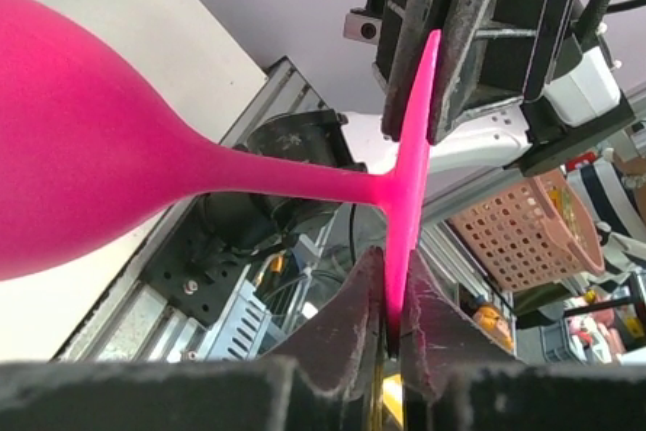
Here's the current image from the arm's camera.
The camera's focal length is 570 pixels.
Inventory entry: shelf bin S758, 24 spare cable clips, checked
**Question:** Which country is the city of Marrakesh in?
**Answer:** Morocco

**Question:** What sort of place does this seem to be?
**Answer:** A cluttered indoor robot workspace

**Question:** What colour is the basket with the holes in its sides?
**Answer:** The basket is a peachy pink.

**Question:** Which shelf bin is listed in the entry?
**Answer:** The entry lists shelf bin S758.

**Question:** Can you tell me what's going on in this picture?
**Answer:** A robot's gripper is holding the flat base of a stemmed object shaped like a wine glass, with a second gripper also at the base and a cluttered workspace behind.

**Question:** Looking at the image, is the point at (32, 177) situated on the gripper's left or right? Reply in plain English.
**Answer:** Looks like left.

